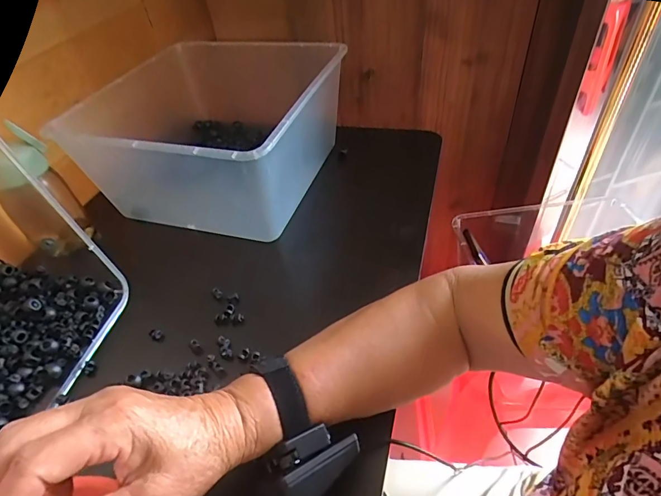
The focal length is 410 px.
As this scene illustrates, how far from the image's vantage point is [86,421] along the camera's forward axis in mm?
207

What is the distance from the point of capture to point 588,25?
0.56 m

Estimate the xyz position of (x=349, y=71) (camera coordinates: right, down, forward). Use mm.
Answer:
(30, -282, 651)

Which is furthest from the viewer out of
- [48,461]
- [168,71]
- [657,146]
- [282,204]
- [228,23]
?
[228,23]

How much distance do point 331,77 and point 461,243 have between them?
330mm

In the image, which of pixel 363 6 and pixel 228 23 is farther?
pixel 228 23

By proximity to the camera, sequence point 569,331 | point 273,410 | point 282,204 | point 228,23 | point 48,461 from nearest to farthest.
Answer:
point 48,461, point 569,331, point 273,410, point 282,204, point 228,23

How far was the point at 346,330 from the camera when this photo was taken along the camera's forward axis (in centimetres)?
32.3

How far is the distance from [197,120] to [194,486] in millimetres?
602

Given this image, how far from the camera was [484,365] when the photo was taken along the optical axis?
340 millimetres

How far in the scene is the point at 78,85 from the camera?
57.2 centimetres

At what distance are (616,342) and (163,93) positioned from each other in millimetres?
660

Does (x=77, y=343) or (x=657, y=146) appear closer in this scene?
(x=77, y=343)

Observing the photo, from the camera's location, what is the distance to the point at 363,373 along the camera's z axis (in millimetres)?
301

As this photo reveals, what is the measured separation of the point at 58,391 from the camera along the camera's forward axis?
382 millimetres

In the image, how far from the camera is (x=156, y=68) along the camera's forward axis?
23.84 inches

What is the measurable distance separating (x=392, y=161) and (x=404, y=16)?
0.20 m

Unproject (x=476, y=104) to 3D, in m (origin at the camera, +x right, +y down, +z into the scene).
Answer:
(0.291, -0.285, 0.813)

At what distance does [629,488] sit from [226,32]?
90.3cm

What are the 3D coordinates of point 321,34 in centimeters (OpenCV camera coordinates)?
(-1.4, -35.8, 68.3)

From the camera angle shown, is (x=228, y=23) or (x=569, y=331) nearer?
(x=569, y=331)

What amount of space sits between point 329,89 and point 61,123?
34.7 cm

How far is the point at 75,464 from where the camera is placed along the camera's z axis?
7.72 inches
